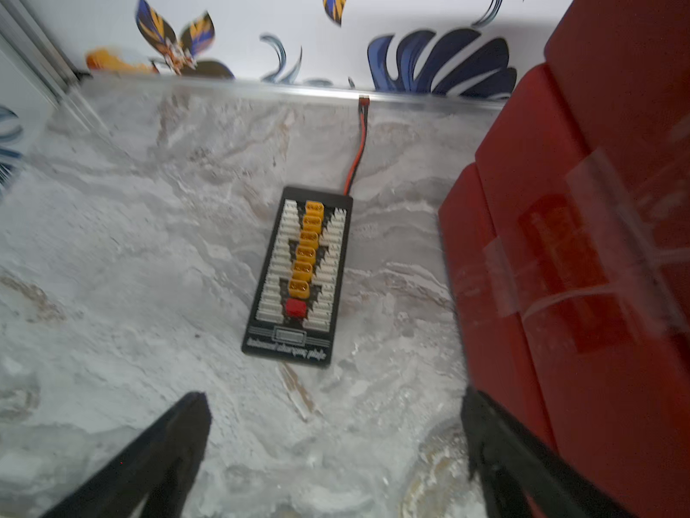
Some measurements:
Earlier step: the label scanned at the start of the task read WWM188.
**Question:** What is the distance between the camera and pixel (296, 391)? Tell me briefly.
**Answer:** Looks like 221 mm.

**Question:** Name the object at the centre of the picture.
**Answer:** black parallel charging board

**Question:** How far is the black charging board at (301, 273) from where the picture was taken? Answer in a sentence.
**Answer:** Its depth is about 232 mm.

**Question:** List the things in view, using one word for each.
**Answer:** board, wire, connectors, boxes, gripper, wall

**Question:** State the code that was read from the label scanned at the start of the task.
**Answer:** WWM188

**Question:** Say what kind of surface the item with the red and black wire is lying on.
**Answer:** a grey marbled surface

